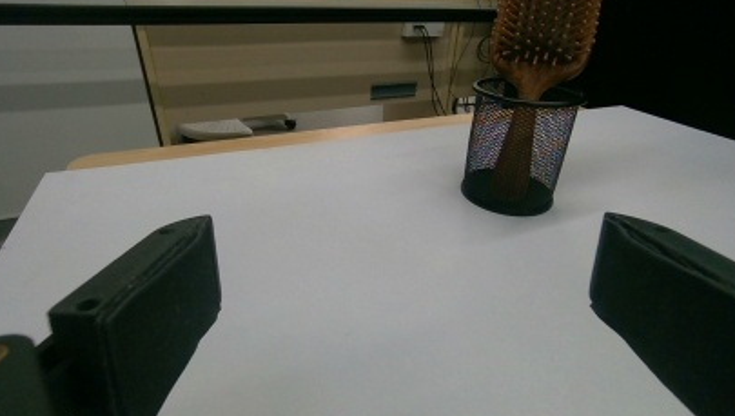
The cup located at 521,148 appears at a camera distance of 30.9 centimetres.
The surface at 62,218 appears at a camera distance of 30.0 centimetres.
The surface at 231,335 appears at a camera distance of 21.2 centimetres.
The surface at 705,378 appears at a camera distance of 6.7 centimetres.
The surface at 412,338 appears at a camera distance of 21.6 centimetres.
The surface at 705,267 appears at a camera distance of 6.7 centimetres.
